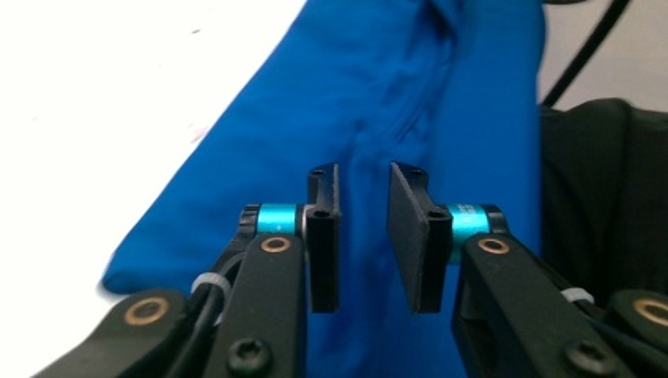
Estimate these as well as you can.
<question>Depth order question: does pixel (46, 246) come after pixel (580, 123) going away from the camera?
1. No 2. Yes</question>
<answer>1</answer>
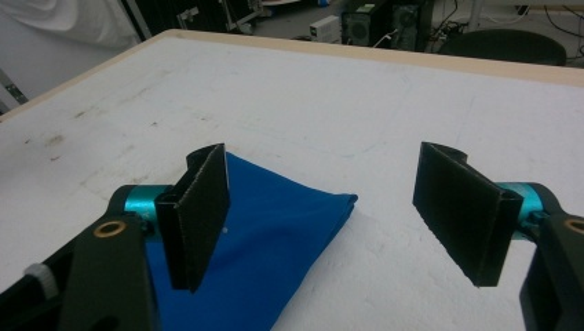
<question>Depth order question: does pixel (18, 159) come after pixel (519, 208) going away from the camera?
1. Yes 2. No</question>
<answer>1</answer>
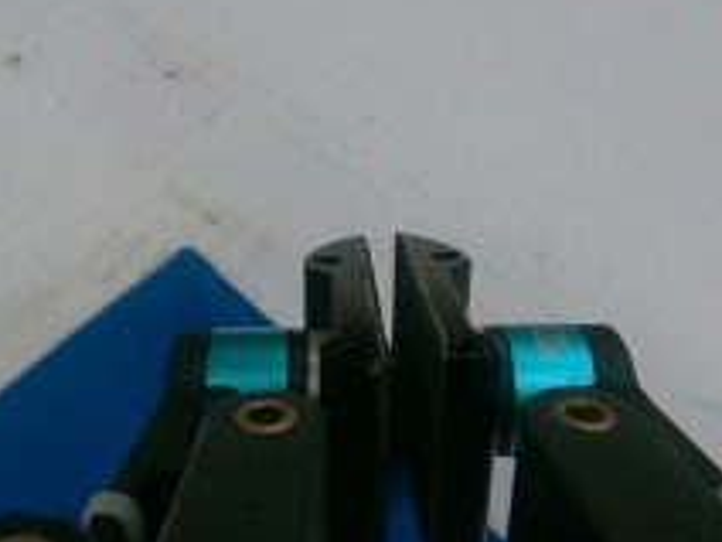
<question>Depth order question: does pixel (665, 199) come after pixel (584, 540) going away from the camera?
1. Yes 2. No</question>
<answer>1</answer>
